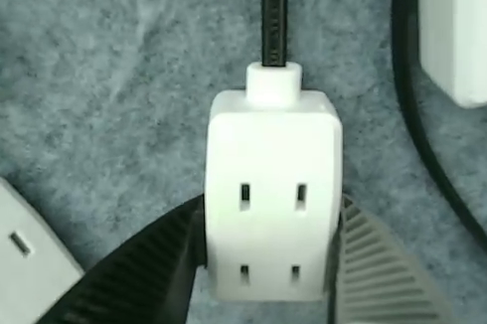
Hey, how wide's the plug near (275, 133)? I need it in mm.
Approximately 30 mm.
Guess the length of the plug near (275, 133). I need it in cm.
Roughly 5.7 cm.
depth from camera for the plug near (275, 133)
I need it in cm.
Somewhere near 9.5 cm.
